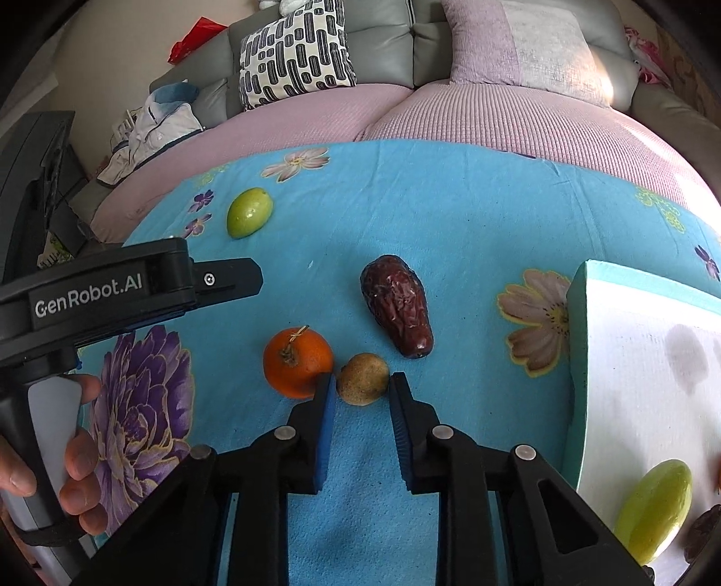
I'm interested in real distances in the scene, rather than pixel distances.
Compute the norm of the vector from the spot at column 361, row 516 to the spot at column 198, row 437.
0.102m.
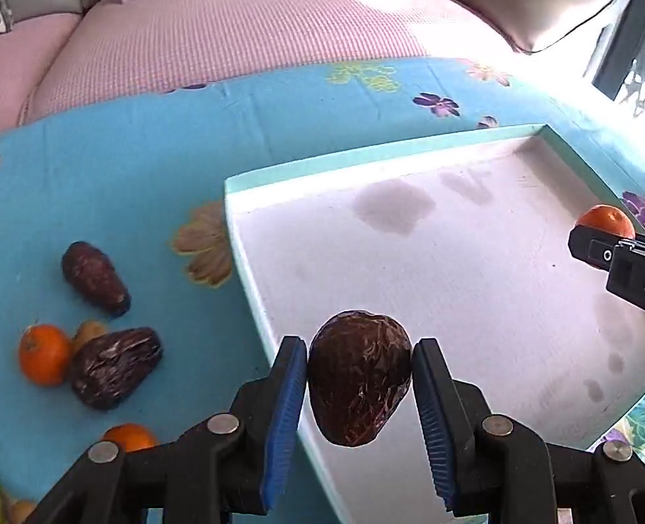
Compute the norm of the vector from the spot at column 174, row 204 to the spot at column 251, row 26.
0.320m.
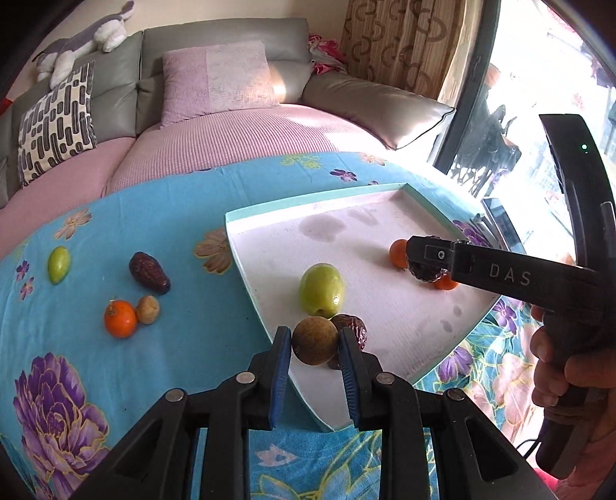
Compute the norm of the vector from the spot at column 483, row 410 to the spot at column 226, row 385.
0.239m.
